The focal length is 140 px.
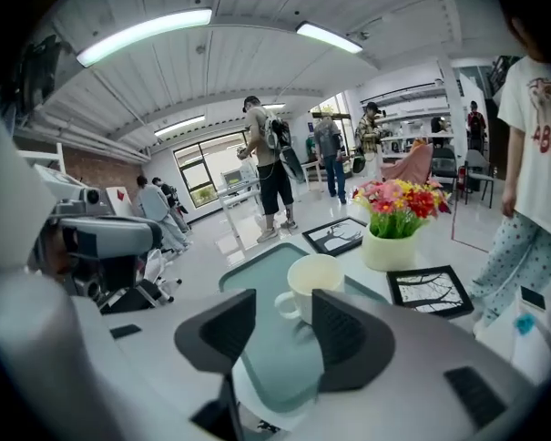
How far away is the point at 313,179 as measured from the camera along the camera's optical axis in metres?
3.900

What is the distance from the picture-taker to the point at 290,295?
0.580ft

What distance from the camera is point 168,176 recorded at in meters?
3.690

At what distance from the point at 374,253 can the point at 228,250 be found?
202.8 cm

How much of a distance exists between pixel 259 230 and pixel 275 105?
3.211 metres

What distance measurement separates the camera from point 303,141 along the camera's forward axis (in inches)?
187.98

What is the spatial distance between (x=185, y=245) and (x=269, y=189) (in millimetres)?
2118

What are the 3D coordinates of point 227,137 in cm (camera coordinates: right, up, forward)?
(-170.5, 292.7, 424.5)

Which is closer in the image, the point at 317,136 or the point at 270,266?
the point at 270,266

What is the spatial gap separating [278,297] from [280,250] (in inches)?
9.62

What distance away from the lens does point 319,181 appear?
3.134m

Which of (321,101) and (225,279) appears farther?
(321,101)

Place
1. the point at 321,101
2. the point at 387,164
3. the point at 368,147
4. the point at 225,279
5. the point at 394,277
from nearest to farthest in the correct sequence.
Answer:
the point at 394,277 → the point at 225,279 → the point at 387,164 → the point at 368,147 → the point at 321,101

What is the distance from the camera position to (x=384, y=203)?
17.9 cm

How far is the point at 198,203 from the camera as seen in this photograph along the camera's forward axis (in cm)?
436.4

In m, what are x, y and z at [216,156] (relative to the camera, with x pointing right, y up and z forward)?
(-2.036, 2.202, 4.248)

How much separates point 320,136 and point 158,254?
289.8cm

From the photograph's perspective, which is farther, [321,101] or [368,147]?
[321,101]

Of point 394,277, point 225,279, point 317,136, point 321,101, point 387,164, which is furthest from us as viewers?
point 321,101

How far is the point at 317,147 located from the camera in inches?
88.61

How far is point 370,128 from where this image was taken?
1.640 metres

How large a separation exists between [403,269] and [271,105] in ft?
13.376

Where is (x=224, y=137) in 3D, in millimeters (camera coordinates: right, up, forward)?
(-1792, 2912, 4208)
